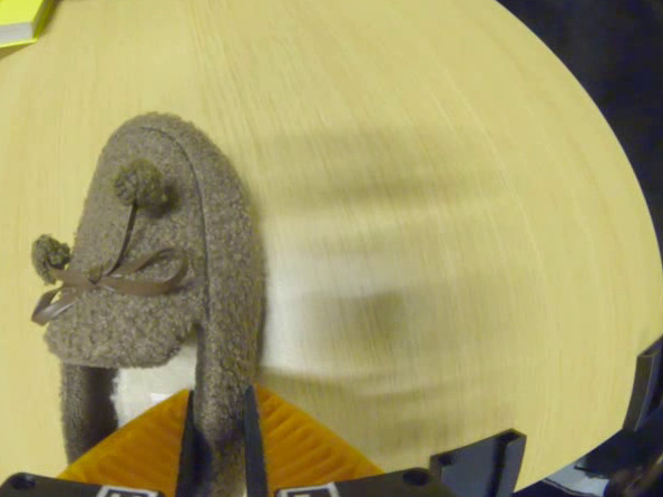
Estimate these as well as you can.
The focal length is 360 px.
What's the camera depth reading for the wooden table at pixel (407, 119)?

22.1 centimeters or so.

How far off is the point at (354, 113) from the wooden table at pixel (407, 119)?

Roughly 3.4 centimeters.

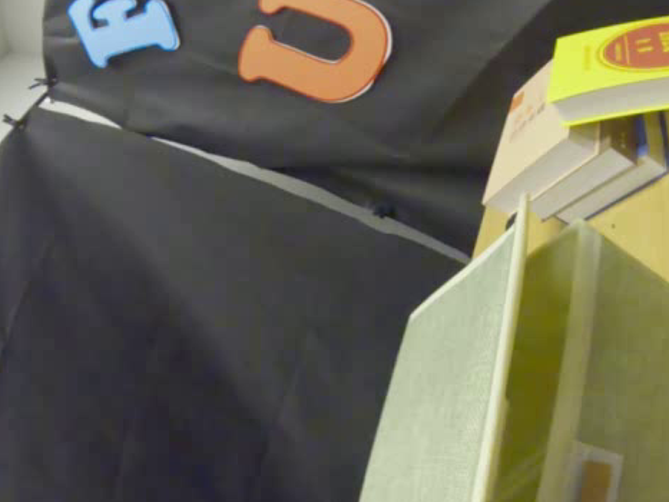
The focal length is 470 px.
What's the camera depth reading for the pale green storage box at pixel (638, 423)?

16.5 centimeters or so.

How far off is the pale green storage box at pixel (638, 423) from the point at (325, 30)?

Roughly 90.1 centimeters.

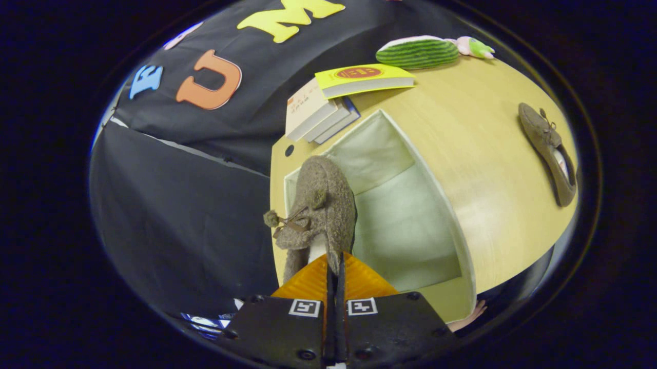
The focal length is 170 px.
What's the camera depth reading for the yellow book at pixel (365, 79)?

32.9 centimeters or so.

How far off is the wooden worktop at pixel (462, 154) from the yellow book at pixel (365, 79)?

Roughly 30.3 centimeters.

